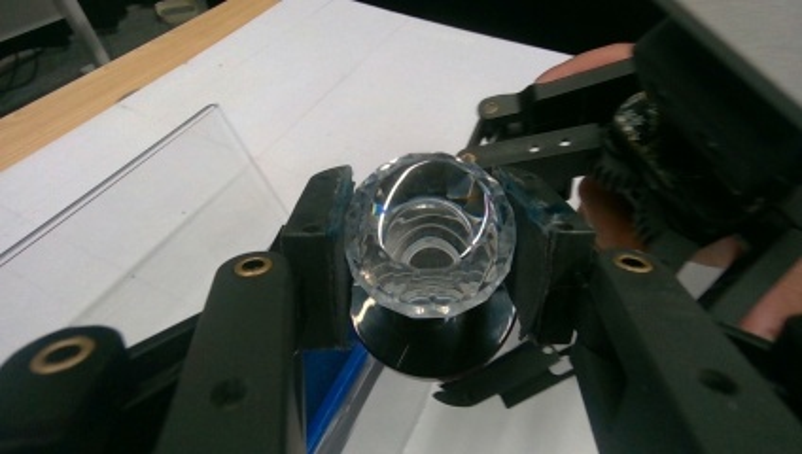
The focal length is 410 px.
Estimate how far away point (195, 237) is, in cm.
26.7
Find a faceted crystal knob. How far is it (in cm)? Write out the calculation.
Location: (430, 222)
Endpoints: (429, 154), (429, 316)
Span in pixels = 316 - 154 = 162 px
Physical span ≈ 3.7 cm
Distance = focal length × physical span / span in pixels = 410 × 3.7 / 162 = 9.4 cm
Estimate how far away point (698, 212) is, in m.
0.116
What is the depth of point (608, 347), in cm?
7.3
